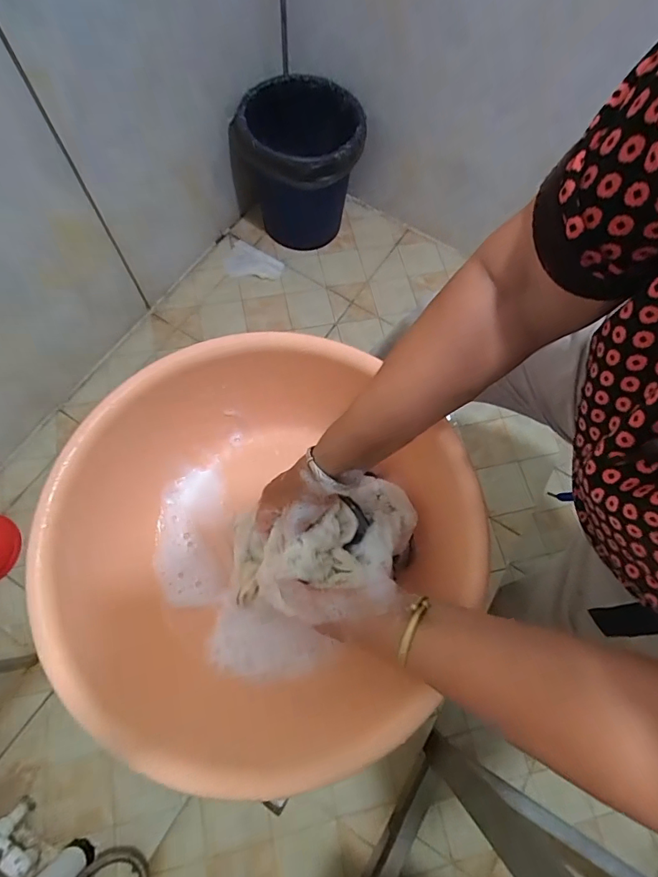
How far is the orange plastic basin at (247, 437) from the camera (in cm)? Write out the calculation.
Opposite edges: (256, 333), (256, 800)
True size ≈ 45.6 cm
Size in the image = 800 - 333 = 467 px
Focal length ≈ 450 px
Depth = focal length × true size / size in the image = 450 × 45.6 / 467 = 43.9 cm
